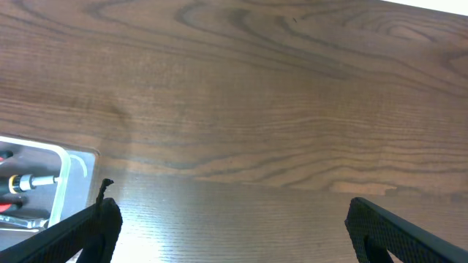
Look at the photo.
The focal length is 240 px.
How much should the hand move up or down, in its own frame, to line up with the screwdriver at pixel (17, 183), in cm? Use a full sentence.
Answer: The gripper's vertical error to the screwdriver at pixel (17, 183), expressed in its own frame, is 13.6 centimeters down.
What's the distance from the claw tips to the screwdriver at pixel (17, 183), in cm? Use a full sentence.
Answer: The gap from the gripper tips to the screwdriver at pixel (17, 183) is around 38.8 centimeters.
